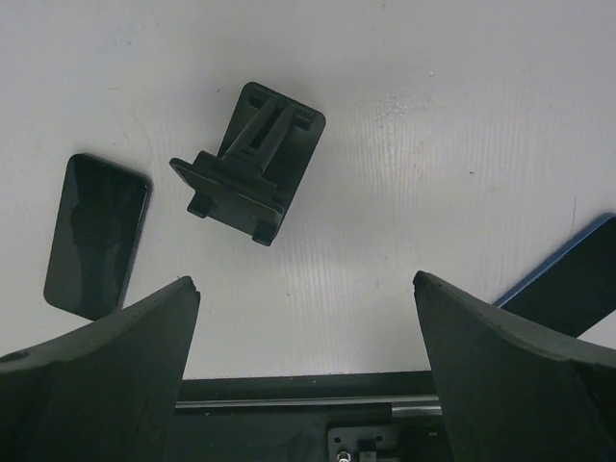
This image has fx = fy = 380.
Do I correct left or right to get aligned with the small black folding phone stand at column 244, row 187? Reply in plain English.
The small black folding phone stand? left.

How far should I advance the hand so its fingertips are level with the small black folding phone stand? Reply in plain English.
Roughly 7.4 centimeters.

